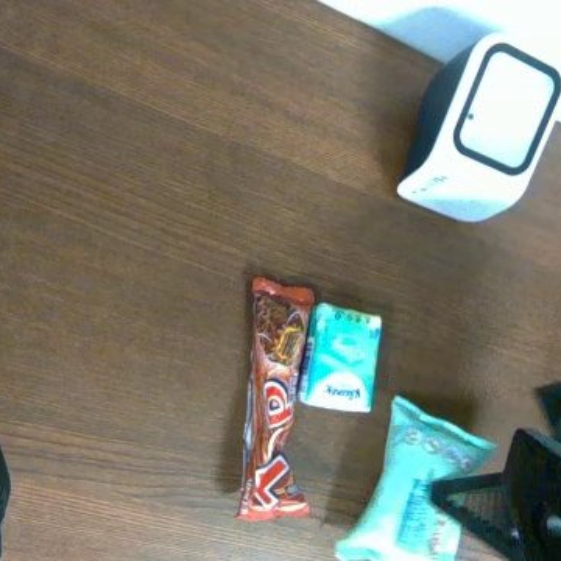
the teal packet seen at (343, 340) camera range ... 37.8cm
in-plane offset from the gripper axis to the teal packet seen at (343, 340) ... Right 6.2cm, then down 13.3cm
